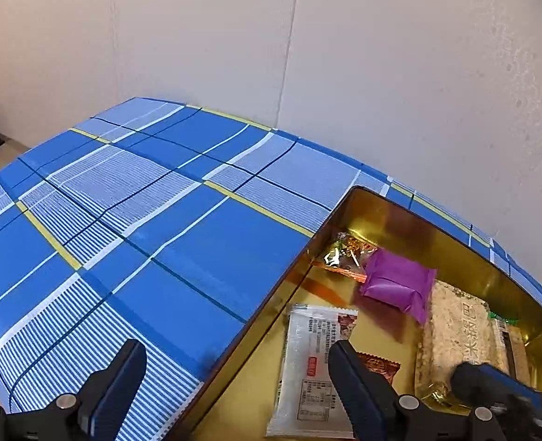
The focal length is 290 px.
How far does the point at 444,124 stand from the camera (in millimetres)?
321

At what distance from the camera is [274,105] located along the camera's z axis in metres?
0.431

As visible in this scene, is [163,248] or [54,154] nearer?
[163,248]

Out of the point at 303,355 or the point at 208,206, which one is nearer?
the point at 303,355

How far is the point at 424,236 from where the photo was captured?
227mm

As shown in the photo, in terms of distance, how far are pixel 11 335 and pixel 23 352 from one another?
21 millimetres

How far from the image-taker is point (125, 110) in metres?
0.446

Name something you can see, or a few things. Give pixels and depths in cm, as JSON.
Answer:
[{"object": "pale wall", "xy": [378, 56], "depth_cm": 31.8}, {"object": "blue plaid tablecloth", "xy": [146, 219], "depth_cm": 24.4}]

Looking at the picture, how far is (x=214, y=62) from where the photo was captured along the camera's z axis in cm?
42.7

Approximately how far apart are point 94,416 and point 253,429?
11.1cm

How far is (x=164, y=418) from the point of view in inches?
4.96

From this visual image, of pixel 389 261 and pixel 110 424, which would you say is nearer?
pixel 110 424

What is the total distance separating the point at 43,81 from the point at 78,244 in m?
0.912

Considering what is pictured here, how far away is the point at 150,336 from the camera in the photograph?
0.163m

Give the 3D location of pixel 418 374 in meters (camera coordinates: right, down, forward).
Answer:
(0.111, 0.104, 0.165)

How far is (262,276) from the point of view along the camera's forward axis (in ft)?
0.716

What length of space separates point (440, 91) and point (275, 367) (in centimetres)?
37.3

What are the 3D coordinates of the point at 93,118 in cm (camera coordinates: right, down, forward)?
(-30.5, -19.4, 41.8)
